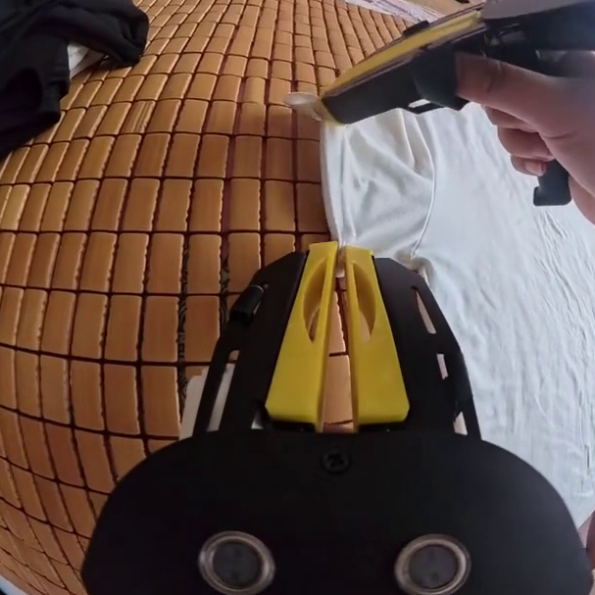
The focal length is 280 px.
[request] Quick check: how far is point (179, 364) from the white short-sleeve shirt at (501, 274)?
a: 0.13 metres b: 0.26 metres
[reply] b
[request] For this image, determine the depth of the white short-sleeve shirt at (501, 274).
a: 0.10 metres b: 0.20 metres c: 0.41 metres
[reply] b
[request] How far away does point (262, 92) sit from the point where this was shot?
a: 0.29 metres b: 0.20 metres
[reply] b
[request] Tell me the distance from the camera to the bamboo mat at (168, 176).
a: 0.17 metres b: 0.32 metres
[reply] a
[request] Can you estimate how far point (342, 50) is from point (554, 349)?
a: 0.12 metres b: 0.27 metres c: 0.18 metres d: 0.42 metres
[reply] d
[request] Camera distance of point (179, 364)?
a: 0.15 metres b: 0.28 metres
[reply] a
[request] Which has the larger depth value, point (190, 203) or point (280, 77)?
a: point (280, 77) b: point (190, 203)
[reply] a
